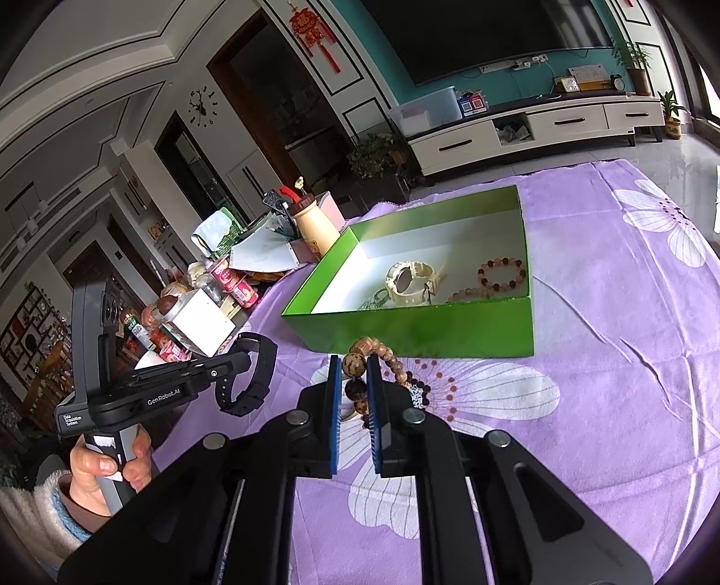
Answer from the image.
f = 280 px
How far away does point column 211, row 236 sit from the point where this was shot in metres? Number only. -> 0.69
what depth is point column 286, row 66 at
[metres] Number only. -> 2.71
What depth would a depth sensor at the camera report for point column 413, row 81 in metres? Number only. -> 1.53
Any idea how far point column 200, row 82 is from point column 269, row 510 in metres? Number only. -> 3.48
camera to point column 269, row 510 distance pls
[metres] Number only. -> 0.04
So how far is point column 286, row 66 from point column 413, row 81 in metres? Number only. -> 2.35
